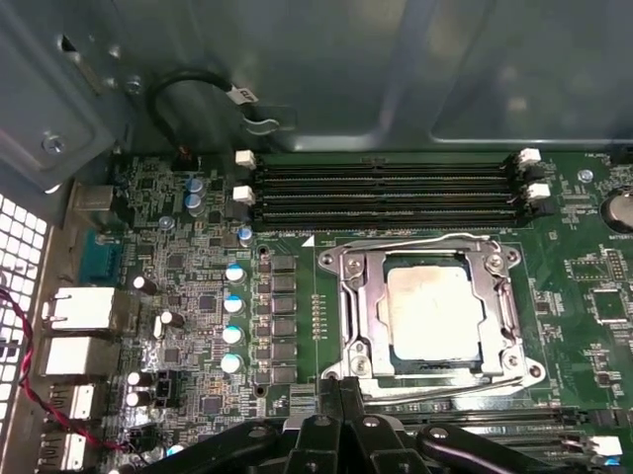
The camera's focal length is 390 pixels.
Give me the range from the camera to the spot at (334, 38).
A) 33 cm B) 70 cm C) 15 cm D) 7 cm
C
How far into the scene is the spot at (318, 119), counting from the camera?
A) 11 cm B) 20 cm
B
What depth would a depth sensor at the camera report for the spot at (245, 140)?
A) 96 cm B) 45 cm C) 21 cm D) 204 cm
C
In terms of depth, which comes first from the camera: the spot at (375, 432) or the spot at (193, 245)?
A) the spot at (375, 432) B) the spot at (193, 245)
A
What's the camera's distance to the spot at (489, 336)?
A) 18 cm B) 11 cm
A
